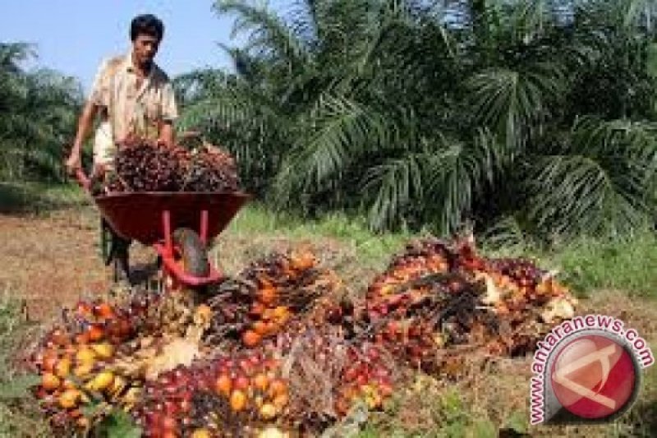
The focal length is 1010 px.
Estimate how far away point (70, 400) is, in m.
3.469
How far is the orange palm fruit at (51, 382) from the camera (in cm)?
353.9
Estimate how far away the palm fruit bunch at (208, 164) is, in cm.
491.0
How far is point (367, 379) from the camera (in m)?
3.627
